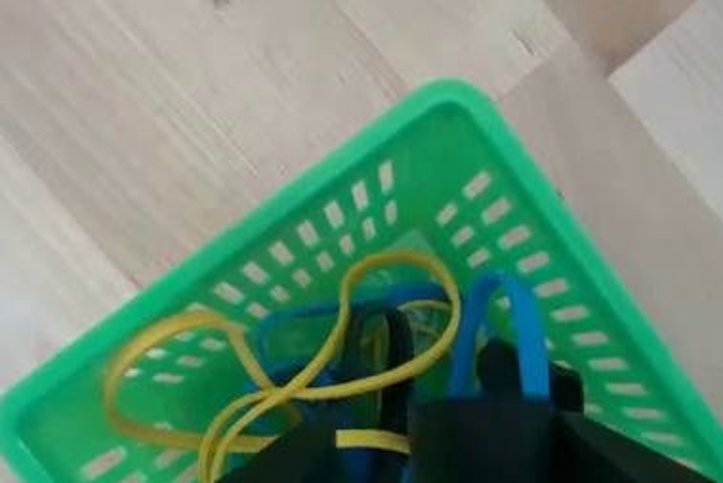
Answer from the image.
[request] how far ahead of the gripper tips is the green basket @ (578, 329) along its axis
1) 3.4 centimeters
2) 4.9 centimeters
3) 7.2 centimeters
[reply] 1)
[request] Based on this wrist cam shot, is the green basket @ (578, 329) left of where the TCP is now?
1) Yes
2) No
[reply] 2)
